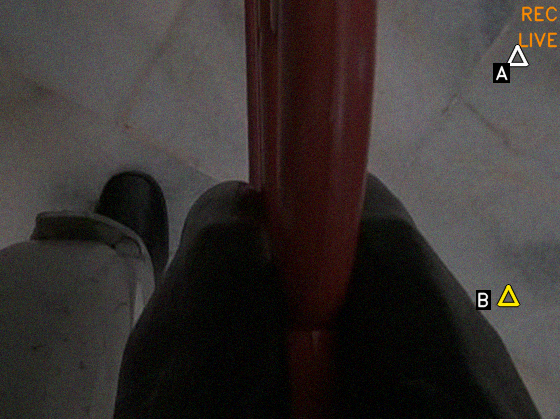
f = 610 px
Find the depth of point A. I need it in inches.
26.4 inches
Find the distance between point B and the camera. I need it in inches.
27.6 inches
